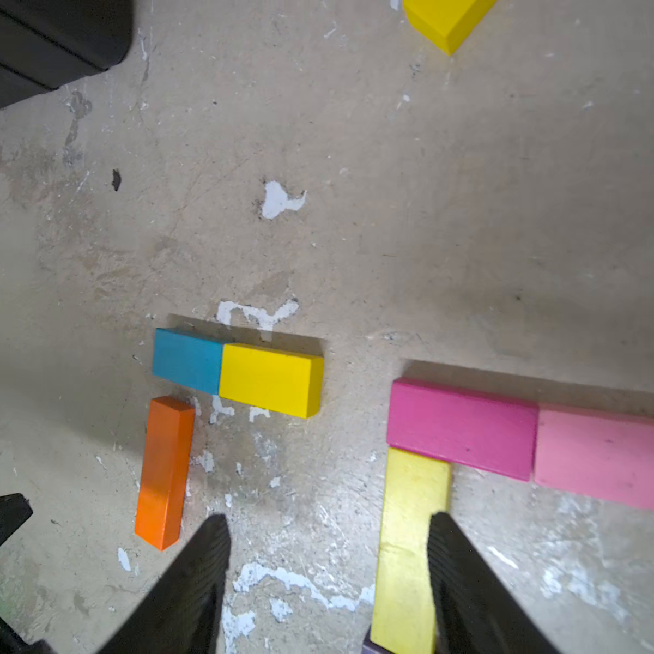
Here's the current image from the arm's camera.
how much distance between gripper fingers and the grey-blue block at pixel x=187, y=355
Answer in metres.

Around 0.164 metres, I'd say.

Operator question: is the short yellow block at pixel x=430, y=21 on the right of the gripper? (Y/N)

Y

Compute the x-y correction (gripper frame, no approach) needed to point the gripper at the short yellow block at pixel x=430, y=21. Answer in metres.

It's 0.046 metres right and 0.128 metres up.

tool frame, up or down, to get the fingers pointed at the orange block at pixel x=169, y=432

You'd move down.

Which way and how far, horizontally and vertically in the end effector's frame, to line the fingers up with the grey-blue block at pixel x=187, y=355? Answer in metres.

Move 0.087 metres left and 0.031 metres down.

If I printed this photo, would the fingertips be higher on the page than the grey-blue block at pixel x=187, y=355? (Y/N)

N.

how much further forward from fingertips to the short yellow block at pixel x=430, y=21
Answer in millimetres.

143 millimetres or so.

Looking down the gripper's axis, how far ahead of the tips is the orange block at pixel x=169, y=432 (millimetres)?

Roughly 122 millimetres.

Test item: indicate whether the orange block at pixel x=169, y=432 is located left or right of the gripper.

Left, as far as I can tell.

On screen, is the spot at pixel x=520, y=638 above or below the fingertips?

The spot at pixel x=520, y=638 appears below the fingertips in the camera image.

